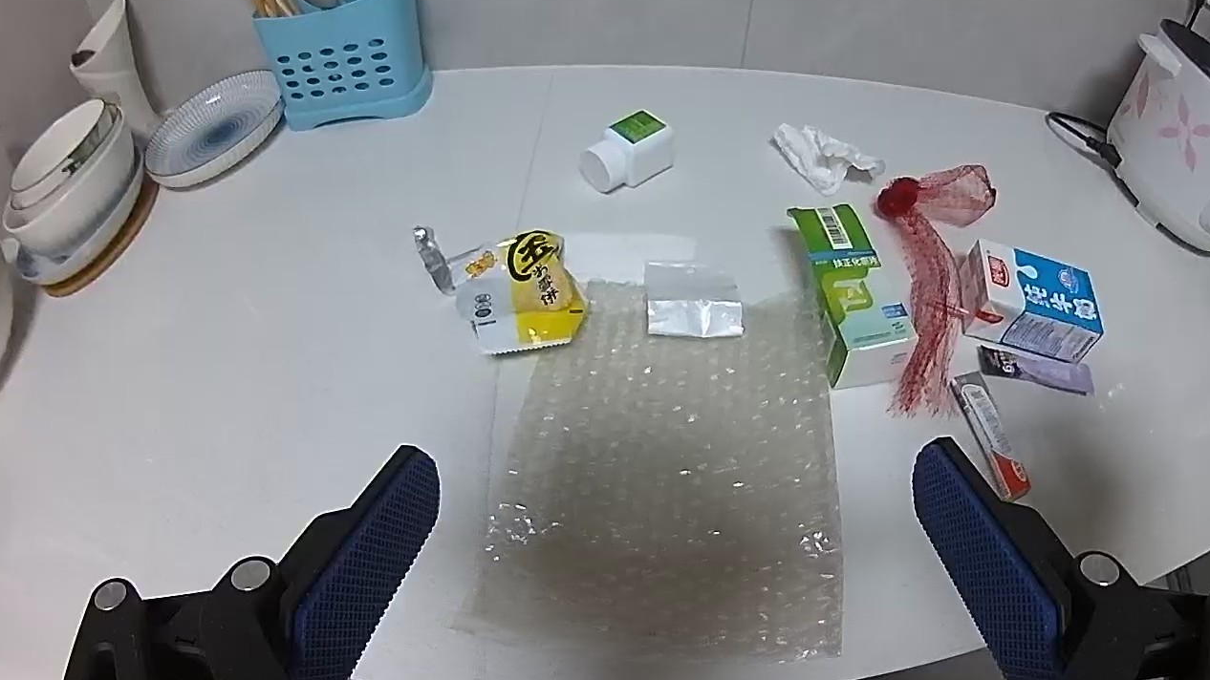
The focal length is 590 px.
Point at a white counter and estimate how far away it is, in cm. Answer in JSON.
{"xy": [203, 352], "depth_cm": 33.4}
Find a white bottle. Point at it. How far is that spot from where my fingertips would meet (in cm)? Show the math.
Where the fingertips would meet: pixel (672, 446), depth ≈ 13.1 cm
White bottle: pixel (633, 150), depth ≈ 43.3 cm
Ahead = object depth - fingertip depth = 43.3 - 13.1 = 30.2 cm
Right of the fingertips ≈ -3.0 cm
Down from the fingertips ≈ -14.2 cm
Total distance = √(ahead² + right² + down²) = √(30.2² + (-3.0)² + (-14.2)²) = 33.5 cm
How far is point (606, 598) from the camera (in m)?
0.272
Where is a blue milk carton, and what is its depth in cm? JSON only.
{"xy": [1039, 303], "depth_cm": 36.5}
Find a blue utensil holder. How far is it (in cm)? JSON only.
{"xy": [341, 61], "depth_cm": 44.9}
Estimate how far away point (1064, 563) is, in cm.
6.6
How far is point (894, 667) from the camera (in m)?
0.252
